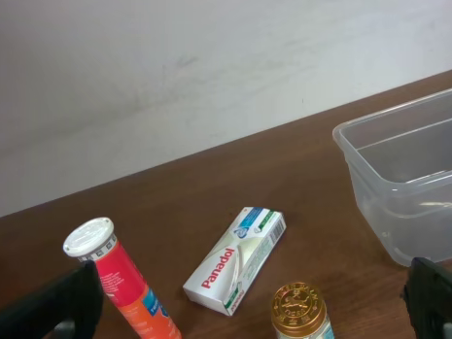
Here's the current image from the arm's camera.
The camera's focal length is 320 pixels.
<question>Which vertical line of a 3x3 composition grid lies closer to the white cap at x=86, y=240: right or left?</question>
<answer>Left</answer>
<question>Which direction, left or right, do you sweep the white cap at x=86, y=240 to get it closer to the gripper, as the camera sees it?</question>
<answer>Right</answer>
